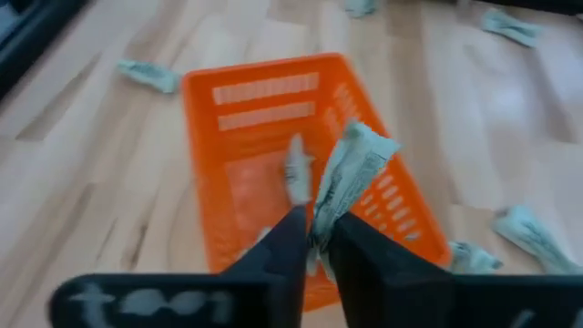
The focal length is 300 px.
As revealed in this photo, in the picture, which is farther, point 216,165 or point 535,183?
point 535,183

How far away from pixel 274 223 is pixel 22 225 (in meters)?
0.161

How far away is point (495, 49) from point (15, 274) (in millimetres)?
460

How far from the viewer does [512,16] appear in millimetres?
362

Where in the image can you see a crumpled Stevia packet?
[351, 169]

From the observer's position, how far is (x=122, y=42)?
0.279m

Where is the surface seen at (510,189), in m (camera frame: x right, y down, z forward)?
(0.173, 0.018, 0.233)

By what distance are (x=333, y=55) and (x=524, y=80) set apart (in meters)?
0.231

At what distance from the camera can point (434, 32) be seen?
0.331m

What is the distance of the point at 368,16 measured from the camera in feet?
1.099

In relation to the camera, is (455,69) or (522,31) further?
(522,31)

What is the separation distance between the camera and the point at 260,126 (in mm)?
235

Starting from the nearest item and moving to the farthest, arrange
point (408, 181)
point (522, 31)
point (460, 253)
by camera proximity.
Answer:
point (408, 181), point (460, 253), point (522, 31)

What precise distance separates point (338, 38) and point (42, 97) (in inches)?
10.78

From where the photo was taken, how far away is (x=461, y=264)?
7.27 inches

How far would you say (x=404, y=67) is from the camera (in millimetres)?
296

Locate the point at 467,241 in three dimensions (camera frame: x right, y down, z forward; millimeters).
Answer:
(124, 53, 208)

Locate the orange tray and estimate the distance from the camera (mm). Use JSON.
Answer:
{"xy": [239, 108], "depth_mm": 217}

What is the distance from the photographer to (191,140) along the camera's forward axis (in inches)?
6.32
